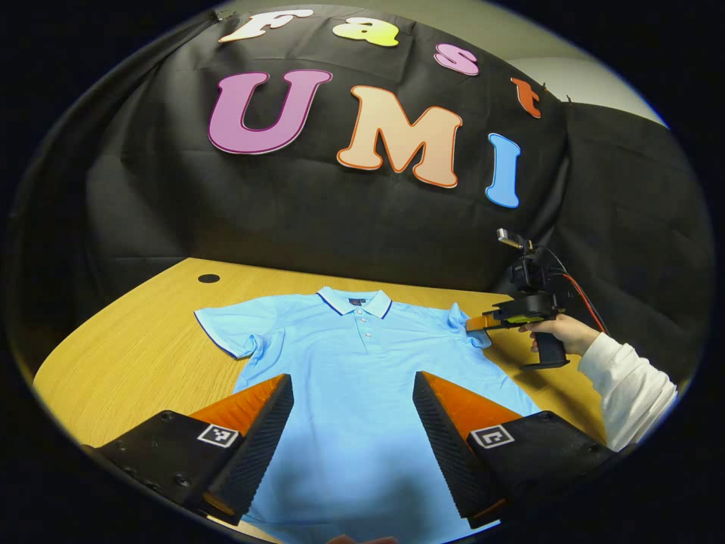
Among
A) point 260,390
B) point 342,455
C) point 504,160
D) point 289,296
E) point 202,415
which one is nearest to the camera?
point 202,415

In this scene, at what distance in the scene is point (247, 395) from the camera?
0.106m

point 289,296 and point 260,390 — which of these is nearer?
point 260,390

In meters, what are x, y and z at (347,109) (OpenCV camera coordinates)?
(-0.036, -0.465, 0.476)

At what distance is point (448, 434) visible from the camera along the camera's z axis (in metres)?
0.075

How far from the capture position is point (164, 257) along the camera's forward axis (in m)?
0.516

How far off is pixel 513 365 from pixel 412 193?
50.3 cm

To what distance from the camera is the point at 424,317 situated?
18.92 inches

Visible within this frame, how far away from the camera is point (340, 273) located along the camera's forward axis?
64.2cm

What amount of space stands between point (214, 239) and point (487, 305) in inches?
30.10

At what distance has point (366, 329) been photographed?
39.3 centimetres

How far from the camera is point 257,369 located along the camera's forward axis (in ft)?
0.808

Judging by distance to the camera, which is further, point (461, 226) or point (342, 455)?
point (461, 226)

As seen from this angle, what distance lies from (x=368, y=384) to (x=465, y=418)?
0.193 meters

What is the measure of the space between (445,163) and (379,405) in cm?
63.7

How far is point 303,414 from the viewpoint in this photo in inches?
7.76

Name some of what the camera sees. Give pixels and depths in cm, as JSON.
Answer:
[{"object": "blue polo shirt", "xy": [357, 363], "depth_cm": 29.8}]

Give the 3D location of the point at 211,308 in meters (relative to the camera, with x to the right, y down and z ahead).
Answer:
(-0.254, 0.069, 0.347)
